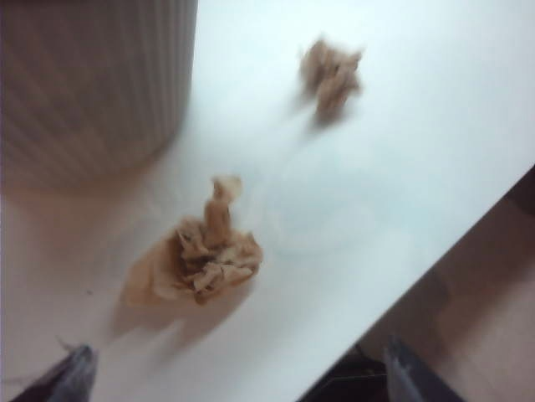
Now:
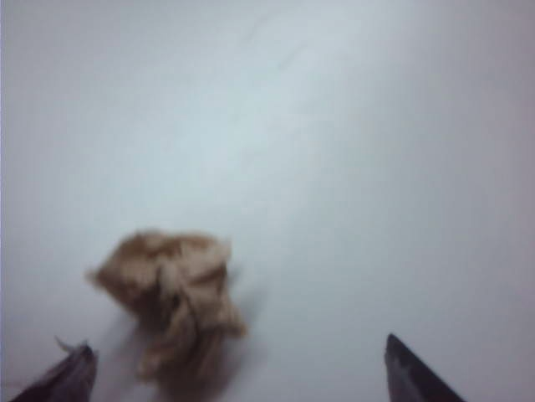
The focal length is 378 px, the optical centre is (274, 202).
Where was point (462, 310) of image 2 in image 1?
[466, 125]
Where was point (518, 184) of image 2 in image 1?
[520, 74]
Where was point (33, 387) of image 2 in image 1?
on the gripper
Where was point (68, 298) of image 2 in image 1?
[274, 69]
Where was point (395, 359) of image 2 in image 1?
on the gripper
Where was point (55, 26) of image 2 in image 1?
out of view
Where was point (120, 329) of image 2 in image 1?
[297, 89]
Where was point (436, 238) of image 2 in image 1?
[463, 89]
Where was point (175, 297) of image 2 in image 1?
[338, 66]
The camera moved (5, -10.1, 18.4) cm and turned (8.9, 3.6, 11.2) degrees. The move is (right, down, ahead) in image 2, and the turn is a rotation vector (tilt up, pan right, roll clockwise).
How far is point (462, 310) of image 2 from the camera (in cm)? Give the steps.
Same point in image 1: (466, 125)
Lens distortion: small
Without the rotation = (466, 125) rotated by (-8.9, -3.6, -11.2) degrees = (421, 154)
Disparity in y = 154 - 310 = -156 px
Pixels from centre = 154 - 202 = -48 px
Depth = (focal length * move down - pixels from centre * move ahead) / disparity = (378 * (-10.1) - (-48) * 18.4) / (-156) = (-3817.8 - (-883.2)) / (-156) = -2934.6 / (-156) = 18.8 cm
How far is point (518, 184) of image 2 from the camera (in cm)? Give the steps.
Same point in image 1: (520, 74)
Lens distortion: small
Without the rotation = (520, 74) rotated by (-8.9, -3.6, -11.2) degrees = (456, 101)
Disparity in y = 101 - 184 = -83 px
Pixels from centre = 101 - 202 = -101 px
Depth = (focal length * move down - pixels from centre * move ahead) / disparity = (378 * (-10.1) - (-101) * 18.4) / (-83) = (-3817.8 - (-1858.4)) / (-83) = -1959.4 / (-83) = 23.6 cm
